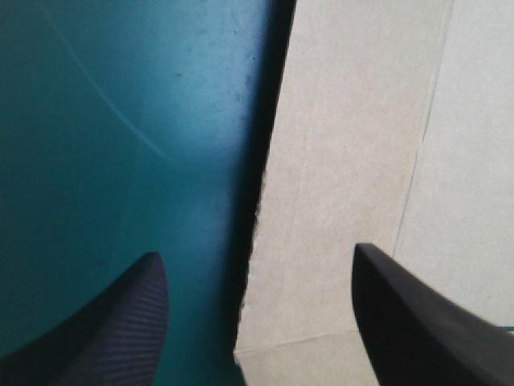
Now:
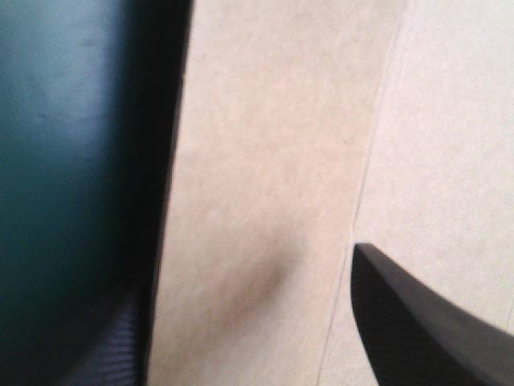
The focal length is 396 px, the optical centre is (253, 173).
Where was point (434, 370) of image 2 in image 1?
on the gripper
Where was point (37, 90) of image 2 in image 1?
[235, 15]
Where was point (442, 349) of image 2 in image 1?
on the gripper
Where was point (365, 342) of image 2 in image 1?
on the gripper
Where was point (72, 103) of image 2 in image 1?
[250, 24]
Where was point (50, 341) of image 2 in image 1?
on the gripper
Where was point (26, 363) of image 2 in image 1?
on the gripper
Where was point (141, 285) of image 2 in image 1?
on the gripper
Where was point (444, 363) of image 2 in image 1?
on the gripper
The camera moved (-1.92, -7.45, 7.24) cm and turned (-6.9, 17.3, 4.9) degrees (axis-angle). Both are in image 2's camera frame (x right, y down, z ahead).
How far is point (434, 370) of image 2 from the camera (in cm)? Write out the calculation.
Same point in image 1: it moves with the camera, so can't triangulate
Estimated depth: about 6.8 cm
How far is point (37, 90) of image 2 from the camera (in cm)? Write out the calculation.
Same point in image 1: (235, 15)
Lens distortion: small
Without the rotation = (235, 15) rotated by (6.9, -17.3, -4.9) degrees = (86, -49)
Shift in y = -49 - 90 = -139 px
Pixels from centre = -49 - 173 = -222 px
Depth = (focal length * move down - pixels from centre * move ahead) / shift = (396 * (-7.45) - (-222) * 7.24) / (-139) = (-2950.2 - (-1607.28)) / (-139) = -1342.92 / (-139) = 9.7 cm
